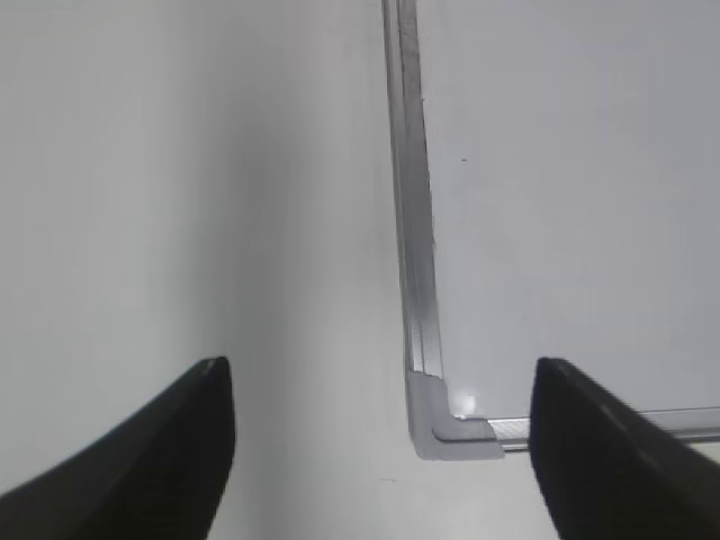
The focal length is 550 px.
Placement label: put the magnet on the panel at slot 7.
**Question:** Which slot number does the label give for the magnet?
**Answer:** The label gives slot 7 for the magnet.

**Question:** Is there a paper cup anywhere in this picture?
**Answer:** No, there isn't.

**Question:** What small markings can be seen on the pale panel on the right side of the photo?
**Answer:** A few tiny dark specks

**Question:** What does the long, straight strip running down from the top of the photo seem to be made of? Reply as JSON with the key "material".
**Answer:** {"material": "metal"}

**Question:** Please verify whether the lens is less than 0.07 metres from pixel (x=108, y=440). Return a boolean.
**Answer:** False

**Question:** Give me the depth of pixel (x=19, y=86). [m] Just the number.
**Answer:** 0.347

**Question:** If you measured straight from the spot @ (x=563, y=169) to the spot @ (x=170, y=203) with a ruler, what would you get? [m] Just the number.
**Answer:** 0.237

